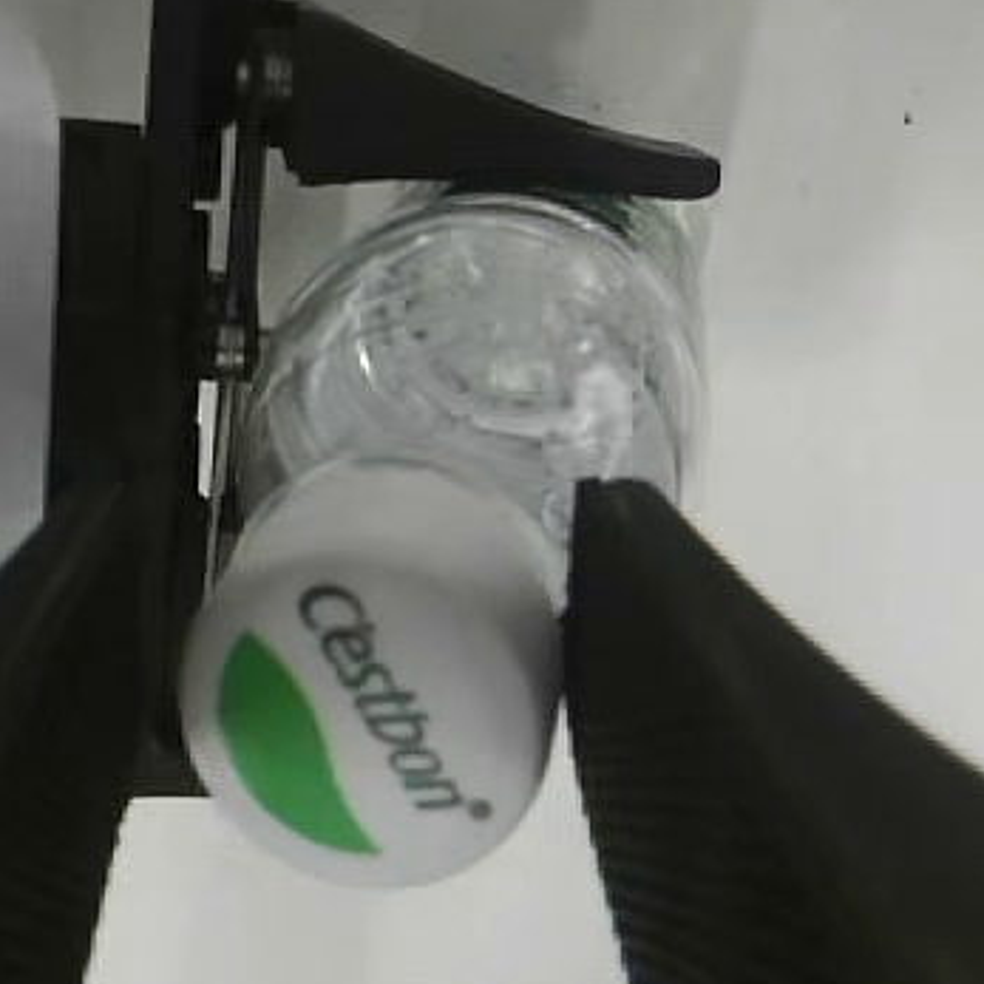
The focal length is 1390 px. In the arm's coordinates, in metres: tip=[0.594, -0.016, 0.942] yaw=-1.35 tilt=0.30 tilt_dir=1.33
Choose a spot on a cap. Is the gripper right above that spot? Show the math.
Cap: pixel (367, 724)
Where the gripper would land: (354, 584)
Gap right in the image ≈ 0.004 m
Gap up in the image ≈ -0.003 m
Image right, in the arm's axes = (cos(yaw), sin(yaw)) = (cos(-1.35), sin(-1.35)) = (0.219, -0.976)
Image up, in the arm's axes = (-sin(yaw), cos(yaw)) = (0.976, 0.219)
Move = gap right · image right + gap up · image up = 0.004 · (0.219, -0.976) + (-0.003) · (0.976, 0.219) = (-0.002, -0.005) m
New position = tip + move = (0.594, -0.016) + (-0.002, -0.005) = (0.592, -0.021) m
Length of the move = √((-0.002)² + (-0.005)²) = 0.005 m
Lined up (within 0.02 m)? 0.005 < 0.02, so yes
